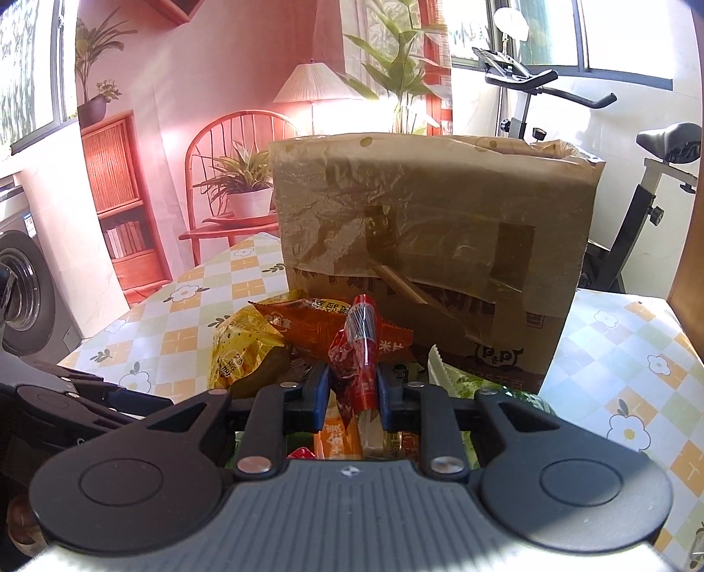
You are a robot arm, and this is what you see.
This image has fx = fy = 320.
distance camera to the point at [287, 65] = 31.1 inches
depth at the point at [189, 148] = 32.4 inches
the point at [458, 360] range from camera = 11.9 inches
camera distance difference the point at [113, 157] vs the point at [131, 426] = 26.9 inches
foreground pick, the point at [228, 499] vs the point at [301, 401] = the point at [228, 499]
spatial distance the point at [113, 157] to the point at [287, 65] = 23.4 inches
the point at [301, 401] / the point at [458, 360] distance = 9.6 inches
